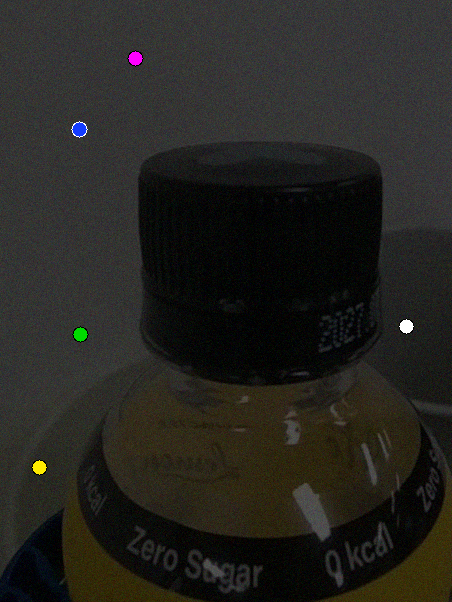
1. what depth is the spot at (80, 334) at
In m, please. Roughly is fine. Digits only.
0.35
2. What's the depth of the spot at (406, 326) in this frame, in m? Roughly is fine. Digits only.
0.52
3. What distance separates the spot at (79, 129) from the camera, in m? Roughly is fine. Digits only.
0.30
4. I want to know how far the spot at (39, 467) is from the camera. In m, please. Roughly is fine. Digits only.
0.35
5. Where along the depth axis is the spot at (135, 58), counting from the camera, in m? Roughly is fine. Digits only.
0.30
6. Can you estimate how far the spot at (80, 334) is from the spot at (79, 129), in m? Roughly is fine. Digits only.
0.12
